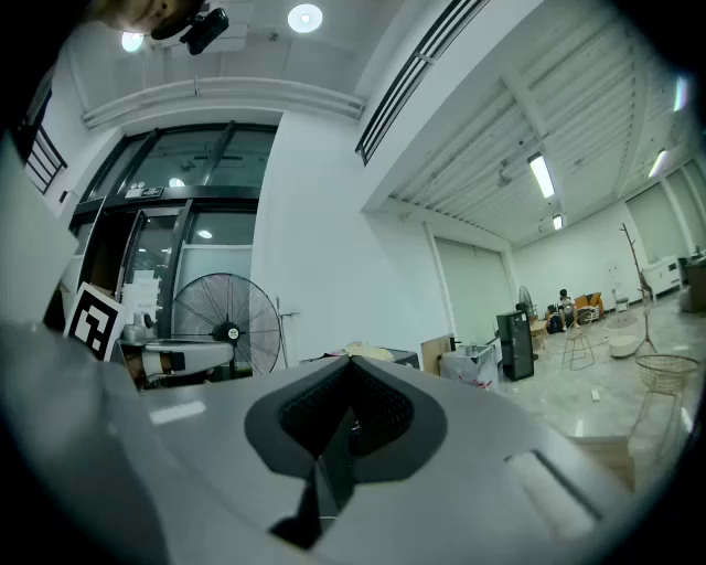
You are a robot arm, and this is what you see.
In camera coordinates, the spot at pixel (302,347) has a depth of 1.30 m.
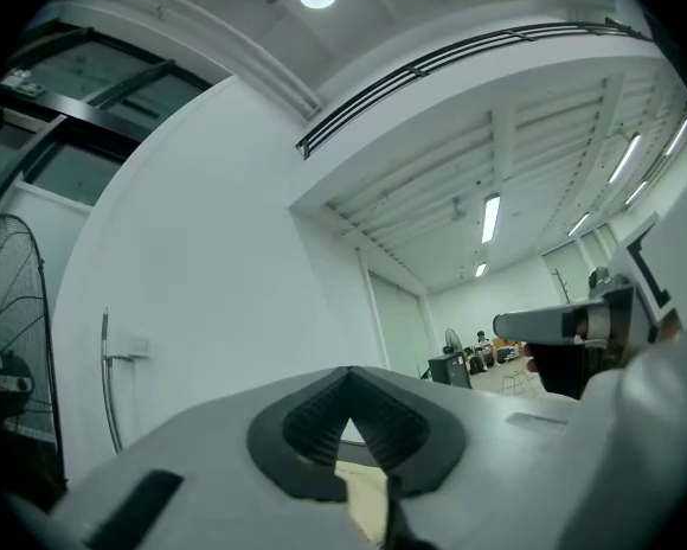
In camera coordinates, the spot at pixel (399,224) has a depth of 2.35 m.
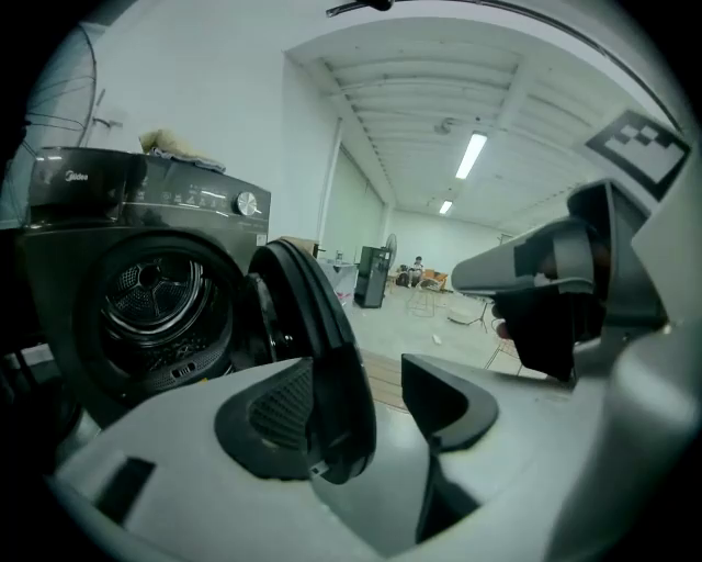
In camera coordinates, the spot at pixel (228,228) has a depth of 0.34 m.
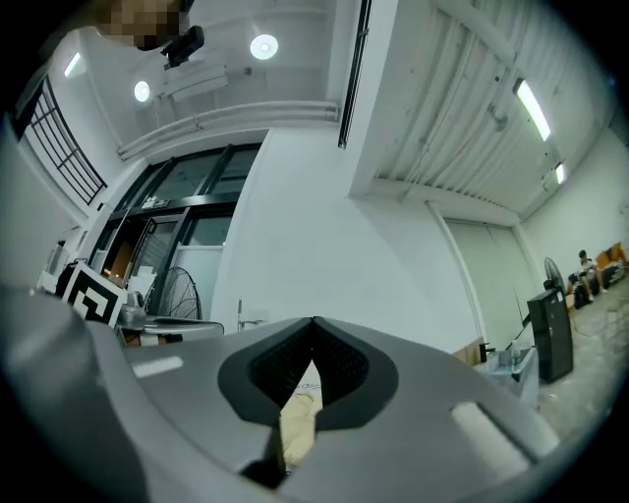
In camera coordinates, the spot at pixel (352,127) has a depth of 1.22 m.
